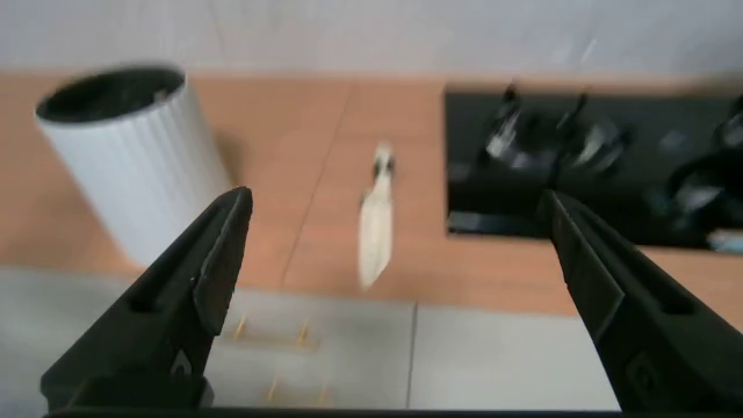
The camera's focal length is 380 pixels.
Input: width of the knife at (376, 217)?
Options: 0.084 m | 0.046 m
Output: 0.046 m
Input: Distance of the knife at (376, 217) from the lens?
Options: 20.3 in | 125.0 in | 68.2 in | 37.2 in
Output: 20.3 in
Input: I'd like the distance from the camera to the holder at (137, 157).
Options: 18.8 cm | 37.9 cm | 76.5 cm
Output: 37.9 cm
